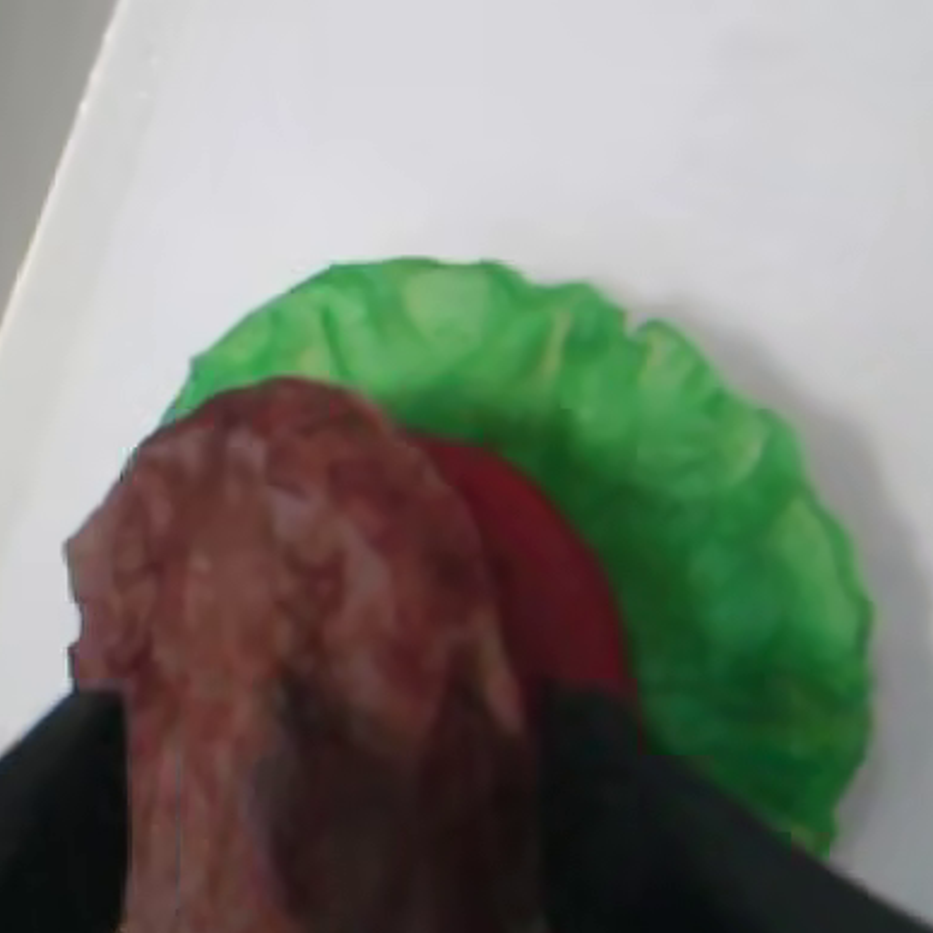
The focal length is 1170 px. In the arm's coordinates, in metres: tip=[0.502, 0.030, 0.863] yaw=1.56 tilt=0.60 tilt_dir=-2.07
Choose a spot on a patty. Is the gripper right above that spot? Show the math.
Patty: pixel (304, 828)
Going straight down, the gripper lands at: (332, 766)
Error right in the image ≈ 0.005 m (measured in the arm's xy plane; from this camera angle, the point appears left of the landing spot)
Error up in the image ≈ -0.002 m
Image right, in the arm's axes = (cos(yaw), sin(yaw)) = (cos(1.56), sin(1.56)) = (0.011, 1.000)
Image up, in the arm's axes = (-sin(yaw), cos(yaw)) = (-1.000, 0.011)
Move = error right × image right + error up × image up = 0.005 × (0.011, 1.000) + (-0.002) × (-1.000, 0.011) = (0.002, 0.005) m
New position = tip + move = (0.502, 0.030) + (0.002, 0.005) = (0.504, 0.035) m
Length of the move = √(0.002² + 0.005²) = 0.005 m
Lined up (within 0.02 m)? 0.005 < 0.02, so yes
